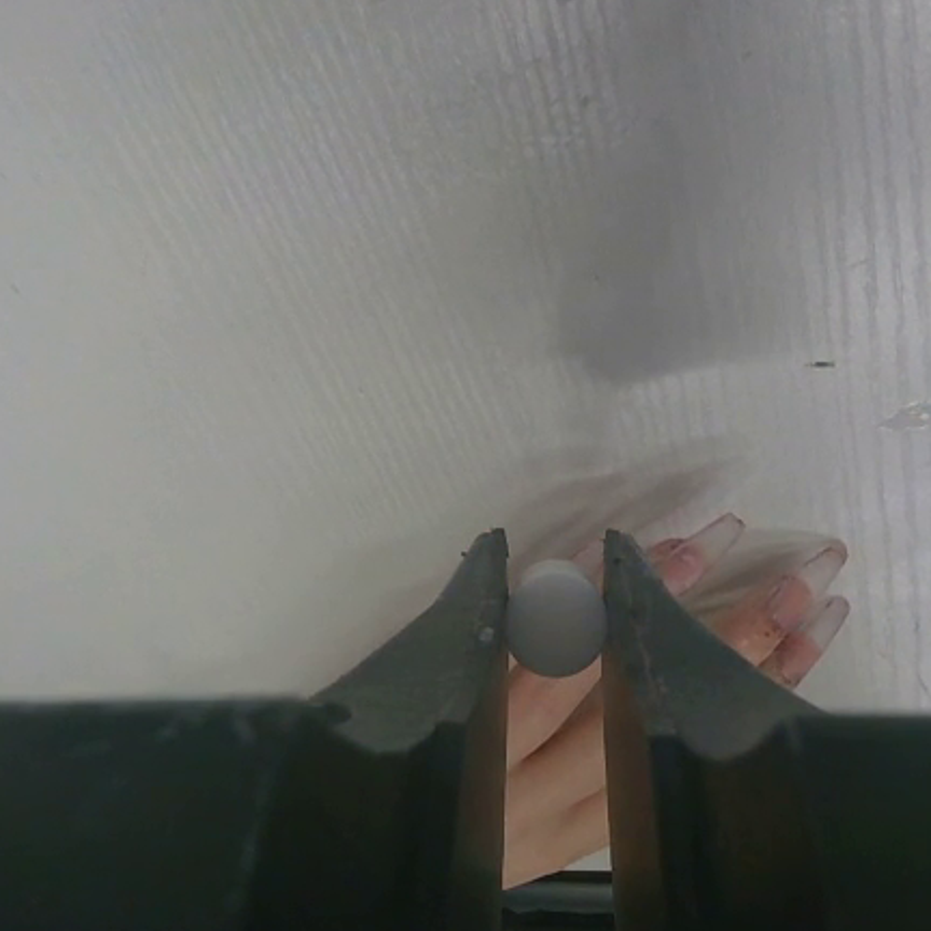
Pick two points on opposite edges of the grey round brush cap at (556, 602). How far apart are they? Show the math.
Actual size ≈ 1.8 cm
Edge pixels: (556, 561), (556, 677)
Size in pixels = 677 - 561 = 116 px
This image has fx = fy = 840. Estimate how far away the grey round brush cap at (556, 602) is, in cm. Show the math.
Depth = focal length × actual size / size in pixels = 840 × 1.8 / 116 = 13.0 cm
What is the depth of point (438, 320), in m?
0.177
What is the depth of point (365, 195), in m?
0.164
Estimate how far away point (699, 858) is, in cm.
5.1
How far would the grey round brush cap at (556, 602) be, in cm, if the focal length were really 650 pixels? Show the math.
Depth = focal length × actual size / size in pixels = 650 × 1.8 / 116 = 10.1 cm
